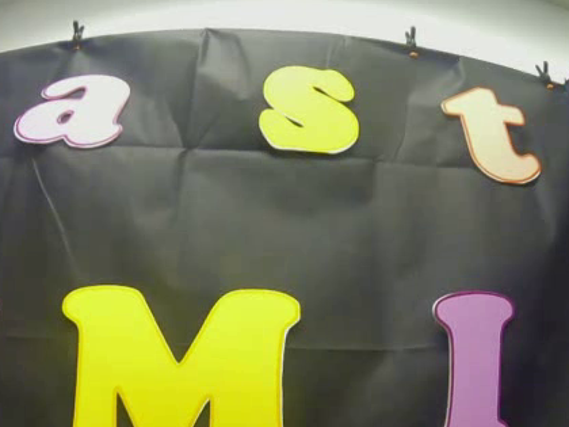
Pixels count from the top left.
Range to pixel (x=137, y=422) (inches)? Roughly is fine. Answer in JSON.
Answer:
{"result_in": 20}
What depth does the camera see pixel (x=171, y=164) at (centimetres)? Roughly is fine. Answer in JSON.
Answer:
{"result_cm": 74}
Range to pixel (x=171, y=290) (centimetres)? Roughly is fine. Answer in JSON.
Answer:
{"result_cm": 60}
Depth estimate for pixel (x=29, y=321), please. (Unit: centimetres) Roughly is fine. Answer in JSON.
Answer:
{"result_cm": 55}
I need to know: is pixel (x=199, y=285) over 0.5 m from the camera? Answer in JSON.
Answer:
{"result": true}
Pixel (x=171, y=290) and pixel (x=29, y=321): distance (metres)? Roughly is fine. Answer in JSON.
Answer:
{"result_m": 0.23}
